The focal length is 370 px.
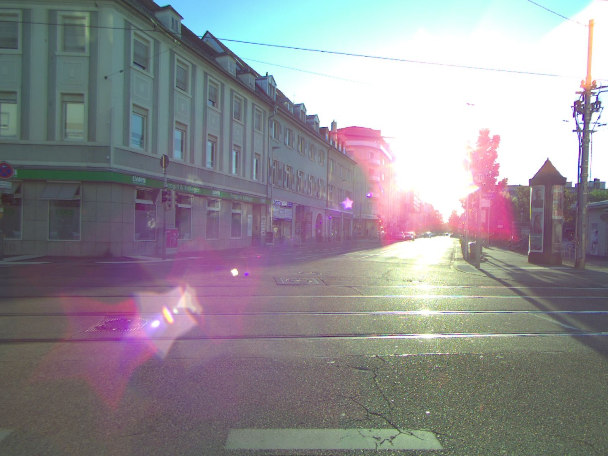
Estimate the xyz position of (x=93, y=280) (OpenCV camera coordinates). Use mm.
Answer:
(-4985, 1194, 8840)

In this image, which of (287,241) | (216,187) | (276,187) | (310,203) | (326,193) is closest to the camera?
(216,187)

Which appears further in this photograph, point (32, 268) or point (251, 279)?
point (32, 268)

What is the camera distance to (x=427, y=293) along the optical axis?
7.98m

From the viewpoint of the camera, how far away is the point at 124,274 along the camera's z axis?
394 inches

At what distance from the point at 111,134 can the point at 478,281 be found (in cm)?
1599

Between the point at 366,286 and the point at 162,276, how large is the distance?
5265mm

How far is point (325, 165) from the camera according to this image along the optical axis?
147 feet

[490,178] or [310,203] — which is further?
[310,203]

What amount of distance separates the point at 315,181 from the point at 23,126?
2873 cm

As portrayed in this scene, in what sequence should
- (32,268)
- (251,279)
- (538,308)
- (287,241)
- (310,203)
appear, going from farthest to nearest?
(310,203) → (287,241) → (32,268) → (251,279) → (538,308)

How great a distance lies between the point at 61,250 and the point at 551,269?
20.2 meters

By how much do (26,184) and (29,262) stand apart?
209 inches

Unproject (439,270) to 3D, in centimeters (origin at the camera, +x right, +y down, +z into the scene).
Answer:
(460, 139, 1268)

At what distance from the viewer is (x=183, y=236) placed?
21453 millimetres

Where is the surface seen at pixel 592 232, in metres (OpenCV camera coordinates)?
(22.85, 0.34, 29.74)

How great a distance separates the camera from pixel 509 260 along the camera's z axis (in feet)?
61.3

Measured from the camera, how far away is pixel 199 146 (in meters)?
22.7

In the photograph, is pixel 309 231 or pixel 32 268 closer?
pixel 32 268

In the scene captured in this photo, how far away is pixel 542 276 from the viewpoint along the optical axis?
11546 mm

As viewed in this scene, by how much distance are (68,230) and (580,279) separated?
19286mm

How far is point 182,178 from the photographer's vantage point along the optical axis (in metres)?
21.3

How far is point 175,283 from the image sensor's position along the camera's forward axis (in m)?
8.58
